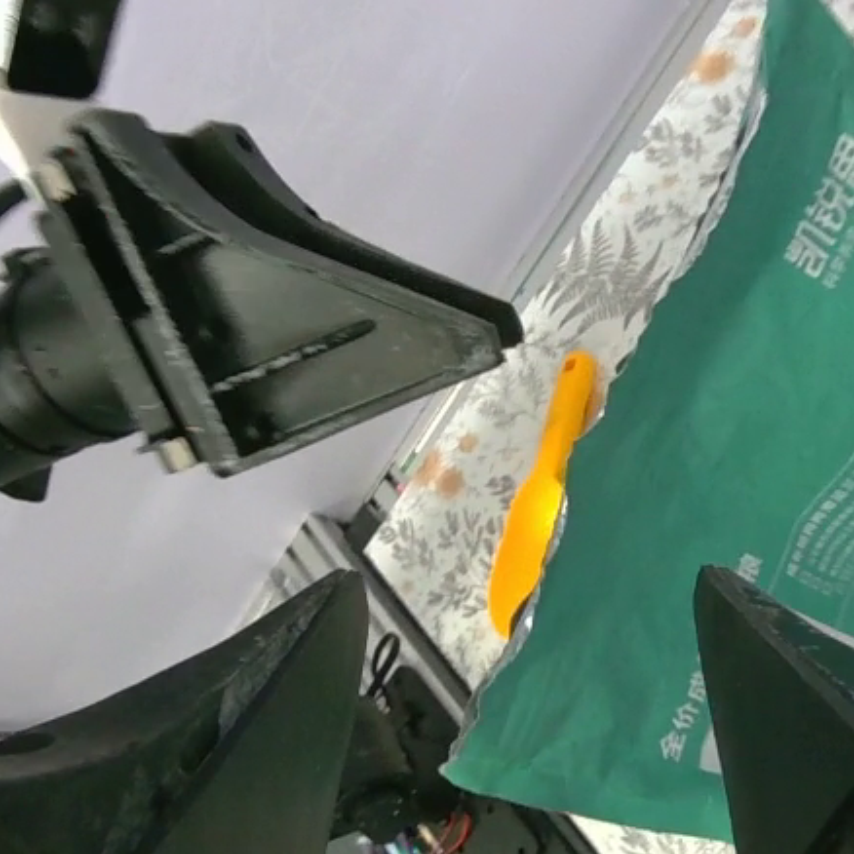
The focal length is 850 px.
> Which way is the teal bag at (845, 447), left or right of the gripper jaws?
right
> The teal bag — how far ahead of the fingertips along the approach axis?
8.0 cm
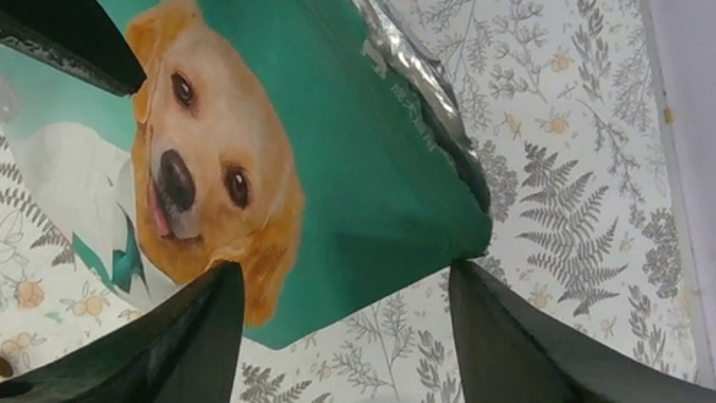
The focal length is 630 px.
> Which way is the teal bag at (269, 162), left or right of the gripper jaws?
left
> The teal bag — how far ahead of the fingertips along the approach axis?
4.3 cm
